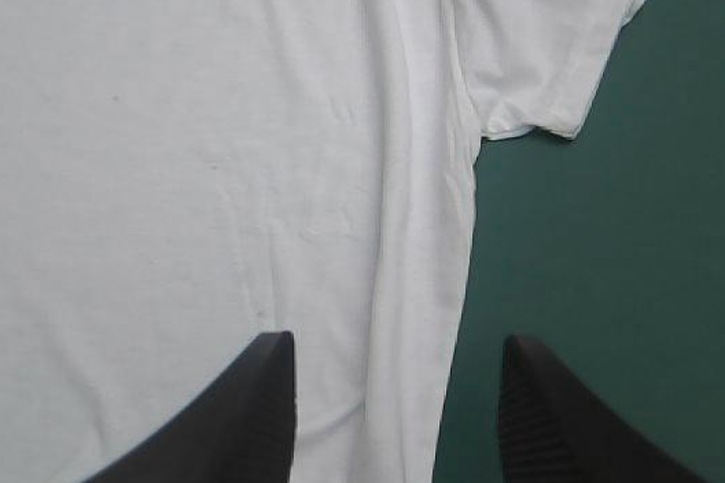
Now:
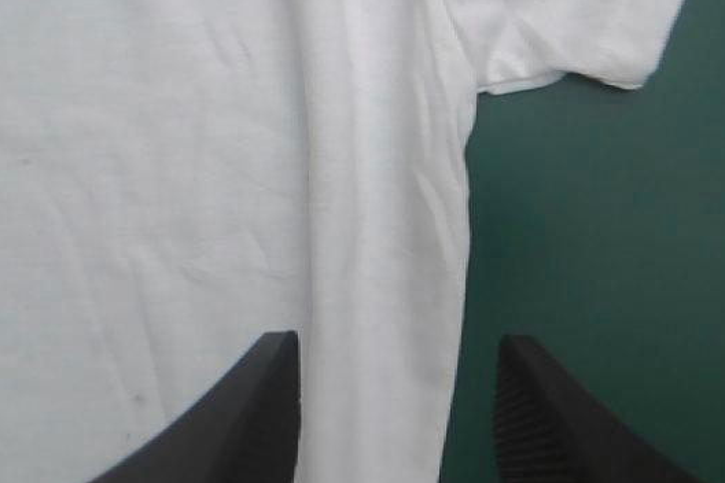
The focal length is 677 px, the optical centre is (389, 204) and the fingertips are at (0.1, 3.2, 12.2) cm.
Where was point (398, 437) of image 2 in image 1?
[426, 340]
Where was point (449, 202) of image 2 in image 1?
[464, 190]
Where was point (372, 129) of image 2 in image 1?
[421, 156]
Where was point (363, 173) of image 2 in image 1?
[413, 181]
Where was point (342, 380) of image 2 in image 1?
[393, 303]
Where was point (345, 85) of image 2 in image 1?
[407, 127]
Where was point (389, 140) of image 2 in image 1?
[430, 162]
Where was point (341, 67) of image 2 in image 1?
[405, 118]
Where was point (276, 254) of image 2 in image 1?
[357, 226]
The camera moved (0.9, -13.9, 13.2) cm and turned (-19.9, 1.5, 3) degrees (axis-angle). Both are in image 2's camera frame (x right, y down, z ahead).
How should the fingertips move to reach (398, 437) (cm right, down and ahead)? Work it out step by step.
Same point in image 1: (426, 340)
Lens distortion: small
Without the rotation = (426, 340) rotated by (19.9, -1.5, -3) degrees = (409, 101)
Disparity in y = 101 − 437 = -336 px
Pixels from centre = 101 − 204 = -103 px
Depth = (focal length × move down − pixels from centre × move ahead) ÷ disparity = (677 × (-13.9) − (-103) × 13.2) ÷ (-336) = (-9410.3 − (-1359.6)) ÷ (-336) = -8050.7 ÷ (-336) = 24.0 cm
Right of the camera = (x − centre x) × depth ÷ focal length = (398 − 389) × 24.0 ÷ 677 = 0.3 cm
Down from the camera = (y − centre y) × depth ÷ focal length = (437 − 204) × 24.0 ÷ 677 = 8.3 cm
From the fingertips = (right, down, depth) − fingertips = (0.3, 8.3, 24.0) − (0.1, 3.2, 12.2) = (0.2, 5.1, 11.8) cm
Would closing now pinch that exact spot? no
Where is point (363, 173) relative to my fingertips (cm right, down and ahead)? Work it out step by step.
Same point in image 1: (413, 181)
Lens distortion: small
Without the rotation = (413, 181) rotated by (19.9, -1.5, -3) degrees = (388, -68)
Disparity in y = -68 − 173 = -241 px
Pixels from centre = -68 − 204 = -272 px
Depth = (focal length × move down − pixels from centre × move ahead) ÷ disparity = (677 × (-13.9) − (-272) × 13.2) ÷ (-241) = (-9410.3 − (-3590.4)) ÷ (-241) = -5819.9 ÷ (-241) = 24.1 cm
Right of the camera = (x − centre x) × depth ÷ focal length = (363 − 389) × 24.1 ÷ 677 = -0.9 cm
Down from the camera = (y − centre y) × depth ÷ focal length = (173 − 204) × 24.1 ÷ 677 = -1.1 cm
From the fingertips = (right, down, depth) − fingertips = (-0.9, -1.1, 24.1) − (0.1, 3.2, 12.2) = (-1.0, -4.3, 11.9) cm
Would closing now pinch that exact spot? no
